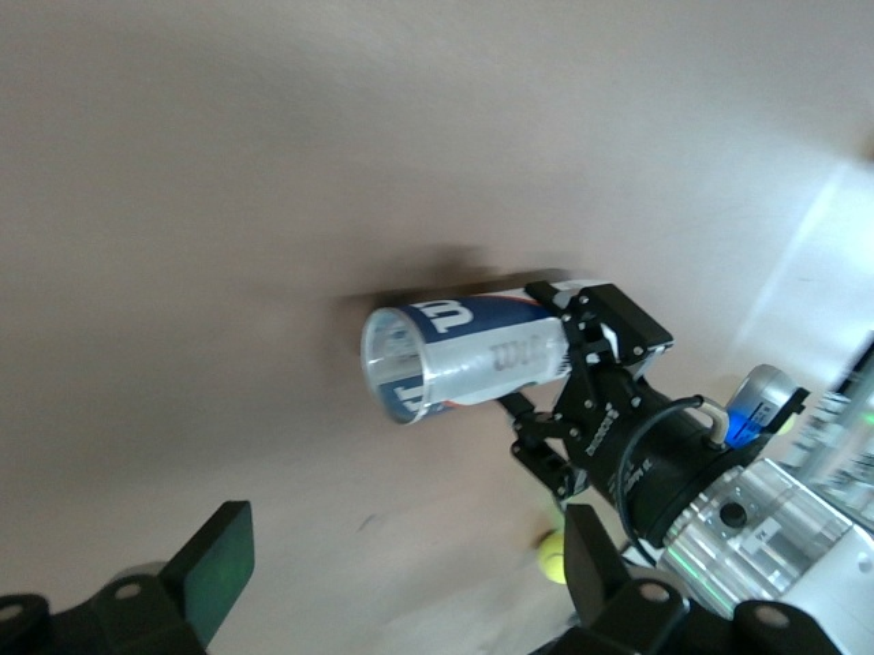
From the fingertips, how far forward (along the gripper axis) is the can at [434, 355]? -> 13.3cm
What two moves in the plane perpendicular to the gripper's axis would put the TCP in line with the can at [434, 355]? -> right: 0.7cm, then up: 3.8cm
